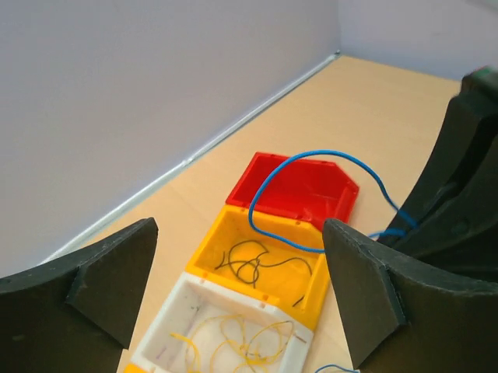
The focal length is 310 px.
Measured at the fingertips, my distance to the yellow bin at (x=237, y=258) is 0.352 metres.
